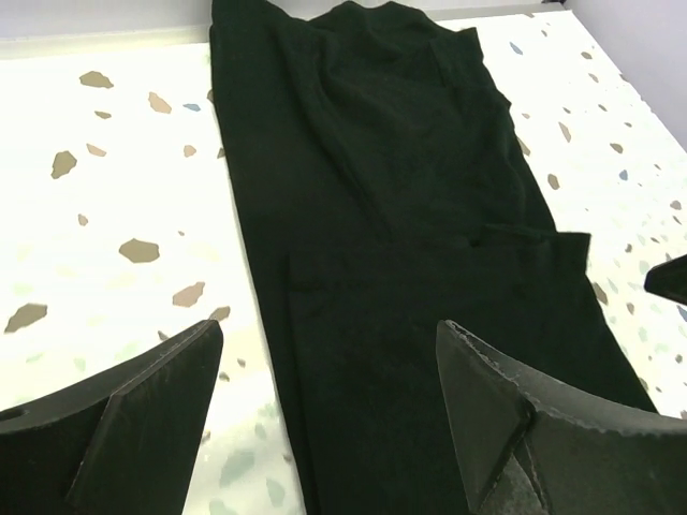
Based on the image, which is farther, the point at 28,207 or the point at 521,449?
the point at 28,207

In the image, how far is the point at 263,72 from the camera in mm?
312

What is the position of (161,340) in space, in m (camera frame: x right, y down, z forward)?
(-0.101, 0.043, 0.223)

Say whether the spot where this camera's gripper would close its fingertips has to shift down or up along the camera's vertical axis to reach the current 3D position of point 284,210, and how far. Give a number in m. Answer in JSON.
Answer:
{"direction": "up", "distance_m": 0.057}

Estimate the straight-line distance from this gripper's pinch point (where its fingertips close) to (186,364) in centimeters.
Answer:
5.0

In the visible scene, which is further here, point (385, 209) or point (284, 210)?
point (385, 209)

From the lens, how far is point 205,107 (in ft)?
0.960

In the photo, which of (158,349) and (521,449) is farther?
(158,349)

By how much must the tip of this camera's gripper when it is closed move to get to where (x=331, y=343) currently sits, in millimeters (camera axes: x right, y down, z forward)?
(-3, 24, 99)

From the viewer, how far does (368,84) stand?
0.345 meters

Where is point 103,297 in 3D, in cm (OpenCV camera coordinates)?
(-13.2, 2.0, 22.2)

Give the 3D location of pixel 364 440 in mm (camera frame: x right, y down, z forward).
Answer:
(8, 100, 232)

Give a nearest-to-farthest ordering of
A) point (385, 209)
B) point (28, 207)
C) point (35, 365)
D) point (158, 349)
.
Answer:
point (158, 349)
point (35, 365)
point (28, 207)
point (385, 209)

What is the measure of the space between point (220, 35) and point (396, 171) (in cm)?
16.5

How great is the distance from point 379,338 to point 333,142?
5.71 inches

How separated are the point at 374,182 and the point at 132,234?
161 mm

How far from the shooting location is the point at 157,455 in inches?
3.80

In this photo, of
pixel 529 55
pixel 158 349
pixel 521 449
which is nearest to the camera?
pixel 521 449

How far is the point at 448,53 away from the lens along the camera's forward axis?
1.312ft

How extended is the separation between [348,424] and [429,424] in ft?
0.169

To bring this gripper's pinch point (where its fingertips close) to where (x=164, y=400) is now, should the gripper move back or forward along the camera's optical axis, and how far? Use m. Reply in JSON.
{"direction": "back", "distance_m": 0.047}

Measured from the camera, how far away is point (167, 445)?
0.336 feet

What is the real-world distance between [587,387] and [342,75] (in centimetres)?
30.2

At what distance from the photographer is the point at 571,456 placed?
0.061 metres

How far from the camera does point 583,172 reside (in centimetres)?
41.7

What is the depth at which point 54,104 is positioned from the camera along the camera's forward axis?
0.256m

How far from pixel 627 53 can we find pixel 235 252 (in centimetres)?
60.9
